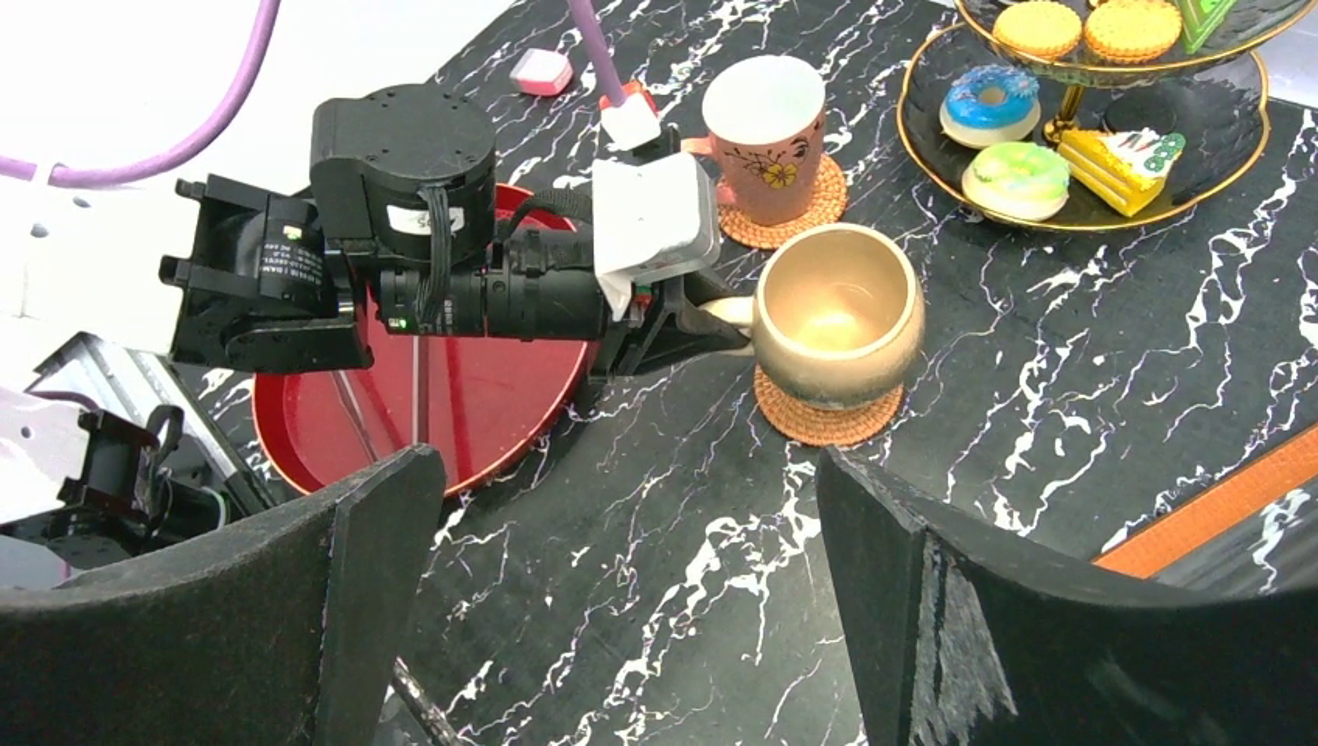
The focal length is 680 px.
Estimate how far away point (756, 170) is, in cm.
45.6
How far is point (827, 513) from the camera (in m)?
0.139
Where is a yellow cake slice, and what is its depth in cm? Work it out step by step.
Position in the image: (1118, 162)
Edge pixels: (1067, 132), (1164, 181)
Apparent size = √((1164 - 1067)² + (181 - 132)²) = 109 px
True size ≈ 7.1 cm
Depth = focal length × true size / apparent size = 680 × 7.1 / 109 = 44.3 cm
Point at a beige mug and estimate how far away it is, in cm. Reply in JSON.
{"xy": [830, 317], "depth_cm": 42.7}
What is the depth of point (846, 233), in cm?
38.5
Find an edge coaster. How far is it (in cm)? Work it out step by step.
Position in the image: (812, 426)
Edge pixels: (757, 402), (891, 419)
Apparent size = √((891 - 757)² + (419 - 402)²) = 135 px
True size ≈ 8.9 cm
Depth = focal length × true size / apparent size = 680 × 8.9 / 135 = 44.8 cm
